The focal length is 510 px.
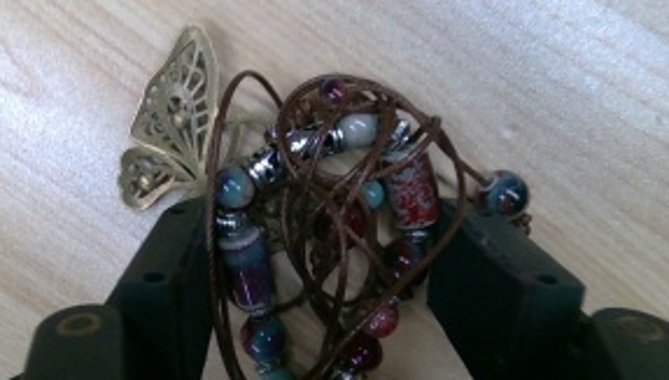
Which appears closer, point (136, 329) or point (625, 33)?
point (136, 329)

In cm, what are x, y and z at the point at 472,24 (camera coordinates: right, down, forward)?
(2.6, -3.2, 10.3)

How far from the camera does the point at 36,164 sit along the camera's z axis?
10.1 centimetres

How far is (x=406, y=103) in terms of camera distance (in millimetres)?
99

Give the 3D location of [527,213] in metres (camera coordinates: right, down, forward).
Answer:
(0.040, 0.005, 0.109)

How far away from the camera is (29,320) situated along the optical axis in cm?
10.5

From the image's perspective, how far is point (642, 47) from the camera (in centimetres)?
10.6

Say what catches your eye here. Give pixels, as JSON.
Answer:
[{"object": "beaded bracelet", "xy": [332, 266]}]

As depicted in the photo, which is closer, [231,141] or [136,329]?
[136,329]

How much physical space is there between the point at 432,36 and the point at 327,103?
25mm

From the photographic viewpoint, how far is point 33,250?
0.339 feet

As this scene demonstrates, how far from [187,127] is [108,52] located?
0.021 metres

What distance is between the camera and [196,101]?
0.101m

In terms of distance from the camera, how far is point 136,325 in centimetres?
6.6

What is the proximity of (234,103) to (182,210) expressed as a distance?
0.99 inches

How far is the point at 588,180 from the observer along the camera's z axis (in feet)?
0.358

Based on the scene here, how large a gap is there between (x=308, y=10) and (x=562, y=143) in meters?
0.057
